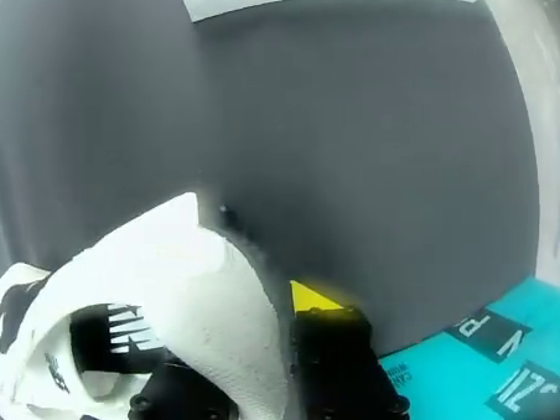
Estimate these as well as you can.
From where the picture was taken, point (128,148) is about 16cm away.
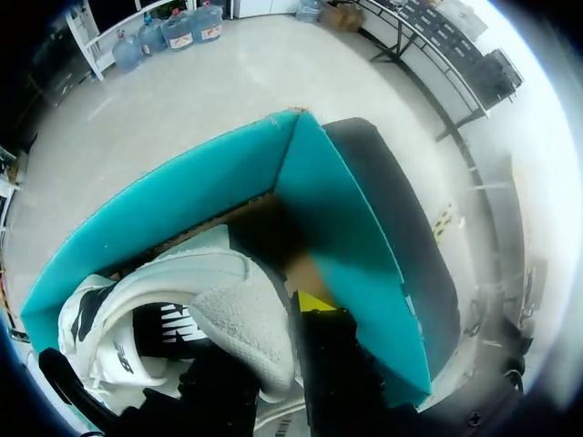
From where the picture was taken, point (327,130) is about 28cm away.
